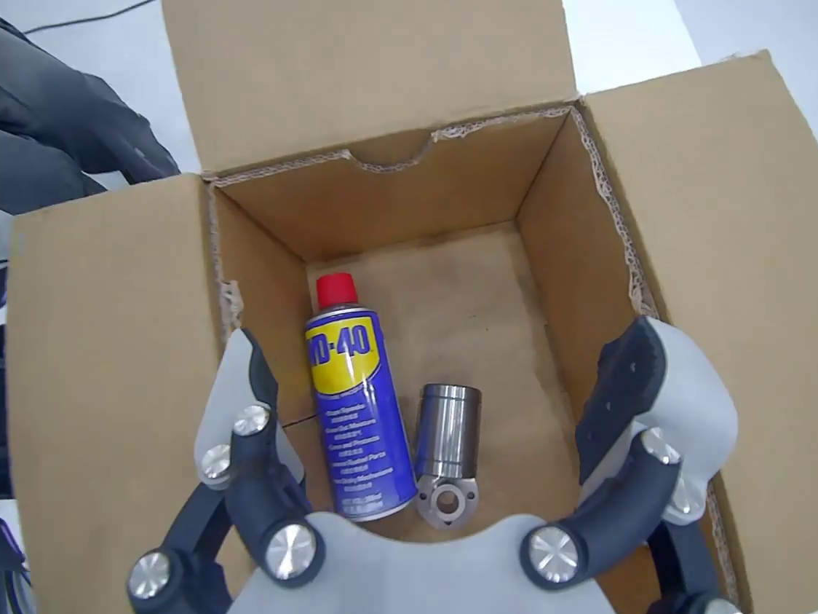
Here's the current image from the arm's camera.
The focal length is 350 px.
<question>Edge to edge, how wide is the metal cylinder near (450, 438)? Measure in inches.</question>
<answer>Maybe 2.0 inches.</answer>
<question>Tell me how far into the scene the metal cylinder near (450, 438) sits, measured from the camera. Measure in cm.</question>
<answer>Its depth is about 27.1 centimetres.</answer>
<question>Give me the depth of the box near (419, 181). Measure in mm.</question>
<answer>Roughly 251 millimetres from the viewpoint.</answer>
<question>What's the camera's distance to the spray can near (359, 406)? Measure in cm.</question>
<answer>It's roughly 26.2 centimetres from the lens.</answer>
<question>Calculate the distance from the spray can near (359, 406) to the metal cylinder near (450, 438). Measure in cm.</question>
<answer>7.4 centimetres</answer>
